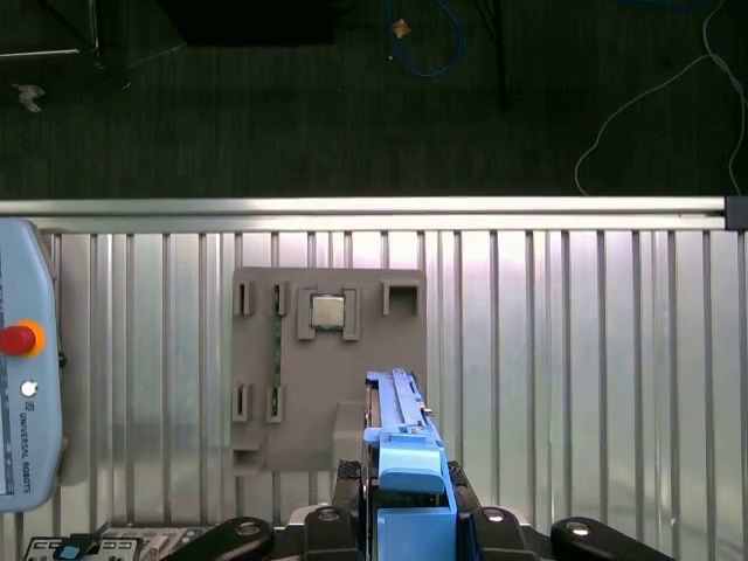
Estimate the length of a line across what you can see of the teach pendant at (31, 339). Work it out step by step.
Real size ≈ 28.5 cm
Opposite edges: (31, 223), (31, 510)
Size in the image = 510 - 223 = 287 px
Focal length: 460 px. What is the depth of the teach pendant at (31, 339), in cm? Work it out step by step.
Distance = focal length × real size / size in the image = 460 × 28.5 / 287 = 45.7 cm
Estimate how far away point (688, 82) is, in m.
1.351
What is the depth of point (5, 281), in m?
0.456
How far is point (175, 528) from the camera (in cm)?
48.0
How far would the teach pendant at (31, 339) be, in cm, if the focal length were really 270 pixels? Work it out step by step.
Distance = focal length × real size / size in the image = 270 × 28.5 / 287 = 26.8 cm
